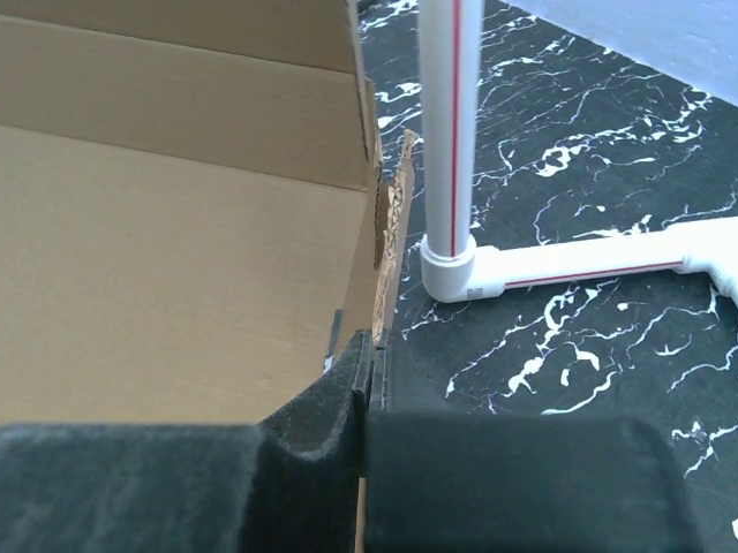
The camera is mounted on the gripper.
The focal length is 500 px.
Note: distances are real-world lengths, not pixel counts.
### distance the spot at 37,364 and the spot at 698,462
33.0 cm

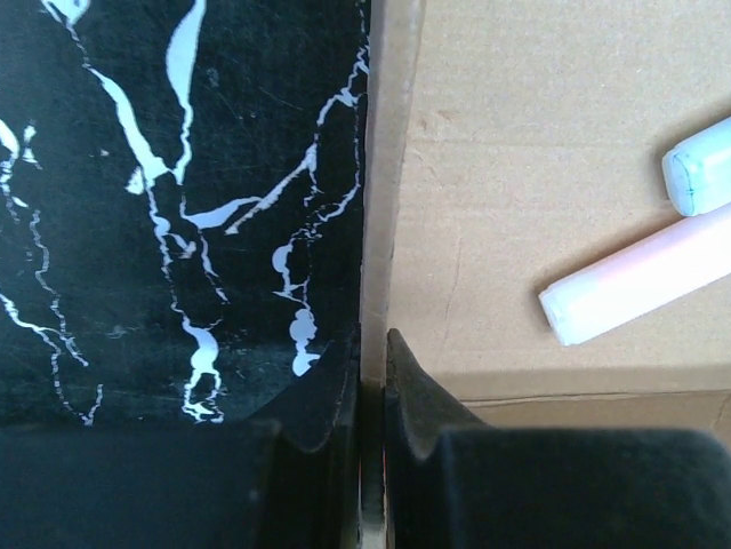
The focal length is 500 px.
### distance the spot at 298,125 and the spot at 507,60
5.7 cm

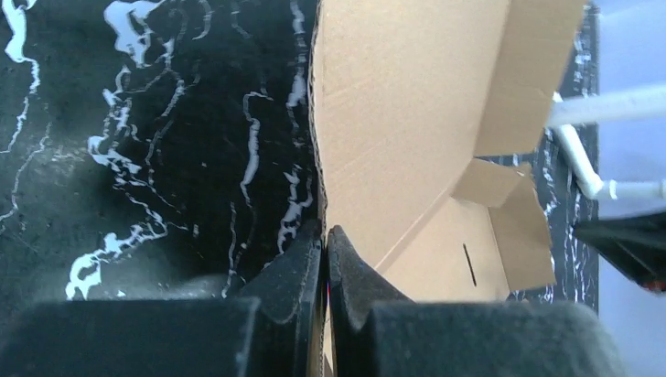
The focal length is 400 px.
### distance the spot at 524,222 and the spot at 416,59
33.5 cm

